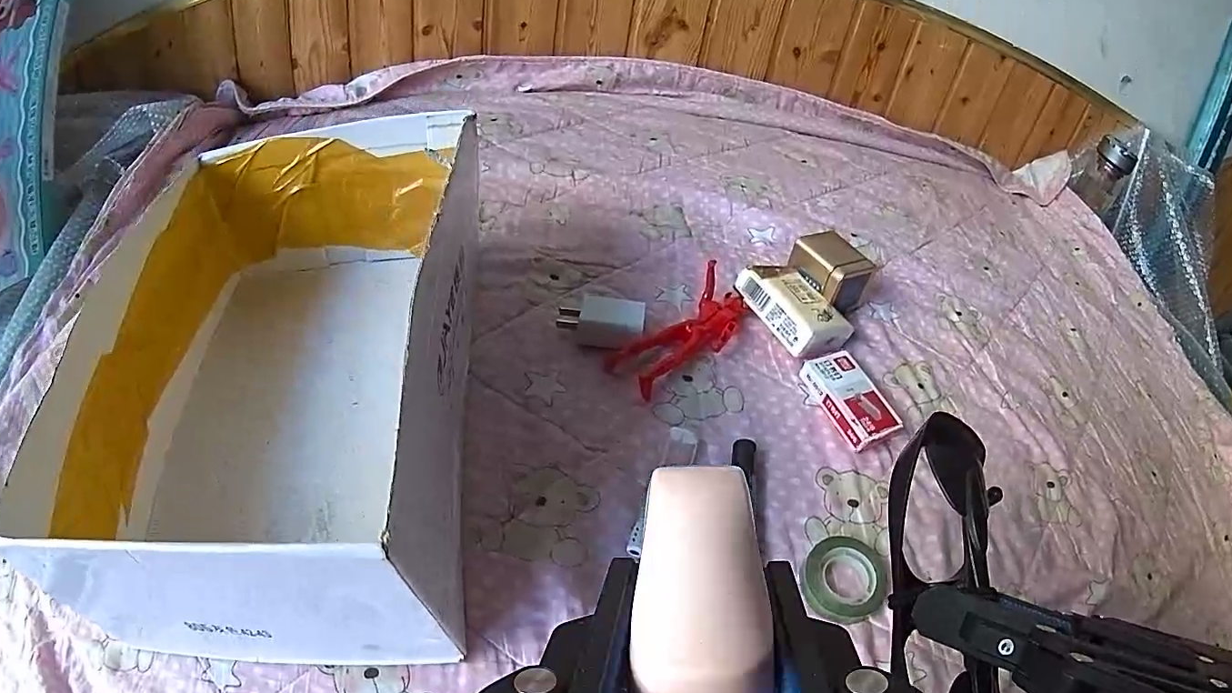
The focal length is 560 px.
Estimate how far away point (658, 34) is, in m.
0.563
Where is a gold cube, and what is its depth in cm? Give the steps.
Location: (836, 266)
Opposite edges: (799, 236), (863, 293)
Size in pixels = √((863 − 799)² + (293 − 236)²) = 86 px
True size ≈ 6.6 cm
Distance from the camera = focal length × true size ÷ size in pixels = 560 × 6.6 ÷ 86 = 43.0 cm
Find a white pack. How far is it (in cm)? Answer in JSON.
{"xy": [791, 311], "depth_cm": 36.8}
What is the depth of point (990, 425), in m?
0.388
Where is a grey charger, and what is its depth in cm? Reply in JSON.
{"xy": [609, 322], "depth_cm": 34.7}
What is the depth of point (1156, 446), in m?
0.431
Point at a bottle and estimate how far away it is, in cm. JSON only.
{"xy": [1118, 161], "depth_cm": 60.3}
